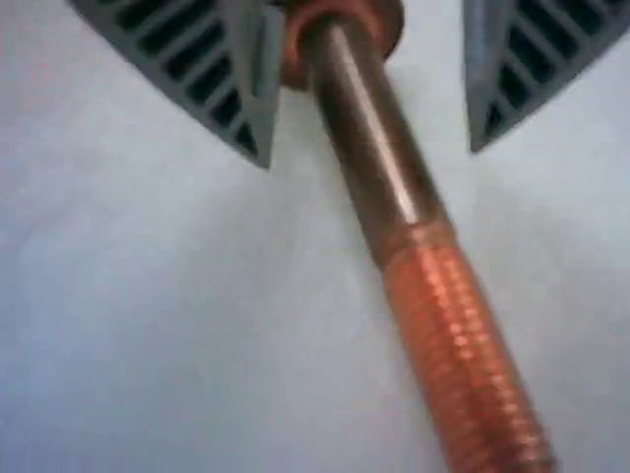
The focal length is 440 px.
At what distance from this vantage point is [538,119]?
0.12 metres

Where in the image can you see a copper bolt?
(394, 196)

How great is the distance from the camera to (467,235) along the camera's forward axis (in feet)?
0.48

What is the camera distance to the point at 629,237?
0.14 metres
